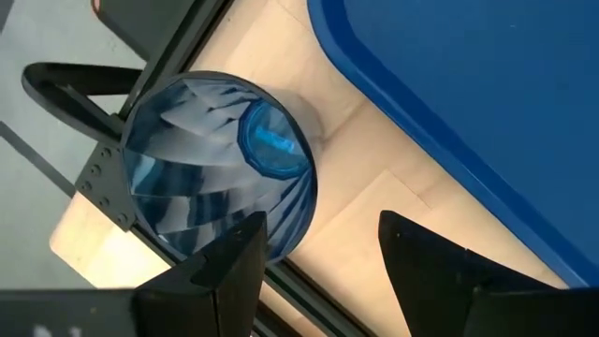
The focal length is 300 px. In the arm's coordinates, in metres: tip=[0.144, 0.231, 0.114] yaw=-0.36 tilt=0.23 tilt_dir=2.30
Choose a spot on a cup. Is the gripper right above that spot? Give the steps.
Cup: at (217, 164)
Spot straight below the gripper: (349, 158)
Offset right in the picture ≈ -0.087 m
Offset up in the picture ≈ 0.000 m
Picture right, in the arm's axes = (cos(yaw), sin(yaw)) = (cos(-0.36), sin(-0.36)) = (0.936, -0.352)
Picture up, in the arm's axes = (-sin(yaw), cos(yaw)) = (0.352, 0.936)
Move = offset right * picture right + offset up * picture up = -0.087 * (0.936, -0.352) + 0.000 * (0.352, 0.936) = (-0.081, 0.031) m
Target = tip + move = (0.144, 0.231) + (-0.081, 0.031) = (0.063, 0.262) m
Distance to move = sqrt((-0.081)^2 + 0.031^2) = 0.087 m
Lined up (within 0.02 m)? 0.087 >= 0.02, so no
